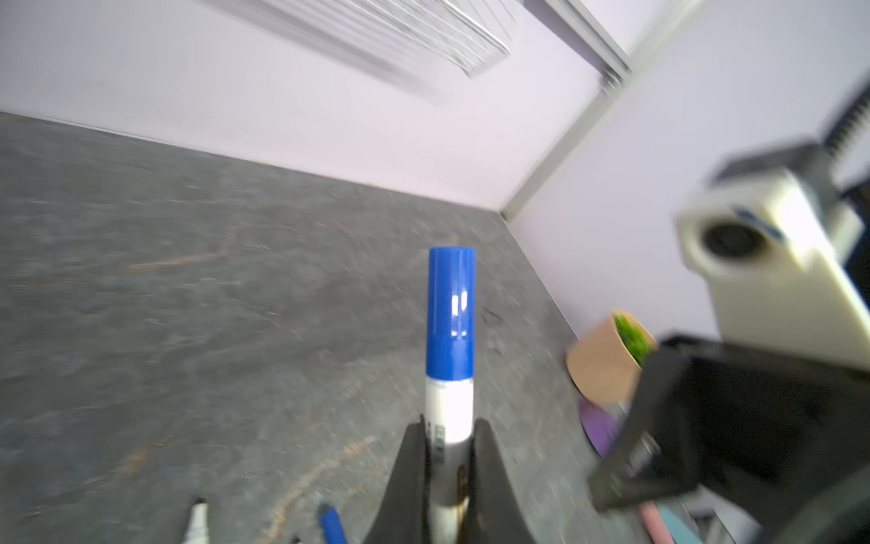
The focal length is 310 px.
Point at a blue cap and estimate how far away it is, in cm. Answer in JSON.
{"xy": [451, 261], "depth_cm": 8.1}
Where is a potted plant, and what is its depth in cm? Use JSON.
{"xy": [605, 359], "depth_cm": 50.0}
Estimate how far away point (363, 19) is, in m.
0.418
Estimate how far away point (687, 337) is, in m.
0.173
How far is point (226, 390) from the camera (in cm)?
27.8
